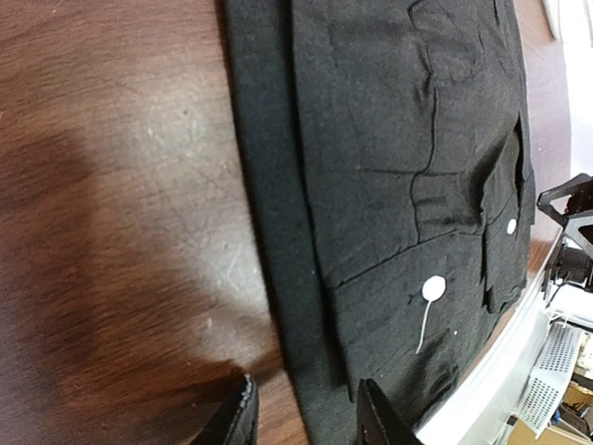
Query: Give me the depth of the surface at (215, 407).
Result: 8.9 cm
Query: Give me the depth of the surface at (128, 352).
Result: 7.0 cm
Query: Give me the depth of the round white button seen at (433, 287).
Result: 13.0 cm
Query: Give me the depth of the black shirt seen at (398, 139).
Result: 10.3 cm
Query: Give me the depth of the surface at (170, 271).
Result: 7.4 cm
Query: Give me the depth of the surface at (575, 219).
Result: 19.6 cm
